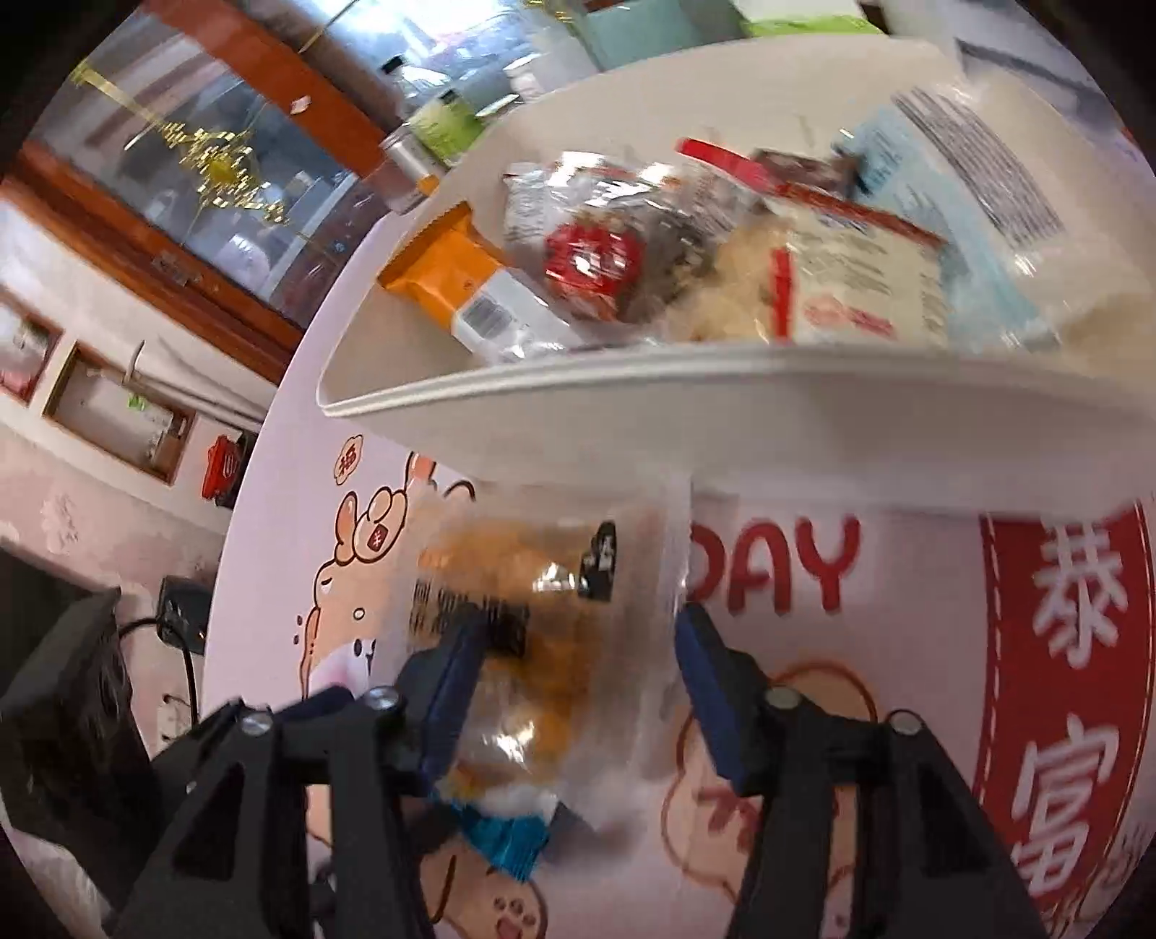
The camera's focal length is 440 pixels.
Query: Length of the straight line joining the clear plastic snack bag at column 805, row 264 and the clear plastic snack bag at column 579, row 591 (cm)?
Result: 11.2
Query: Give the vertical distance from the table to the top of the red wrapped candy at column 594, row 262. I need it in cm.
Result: 5.5
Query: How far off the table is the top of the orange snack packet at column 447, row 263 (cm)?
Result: 8.3
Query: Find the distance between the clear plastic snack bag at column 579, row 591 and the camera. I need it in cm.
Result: 11.8
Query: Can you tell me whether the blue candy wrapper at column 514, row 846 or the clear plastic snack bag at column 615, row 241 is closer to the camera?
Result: blue candy wrapper
